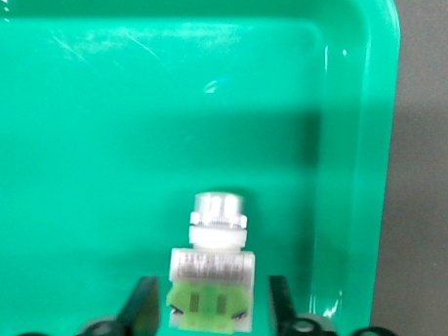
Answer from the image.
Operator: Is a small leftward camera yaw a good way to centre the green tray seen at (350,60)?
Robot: no
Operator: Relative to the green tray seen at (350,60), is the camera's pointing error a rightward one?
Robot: no
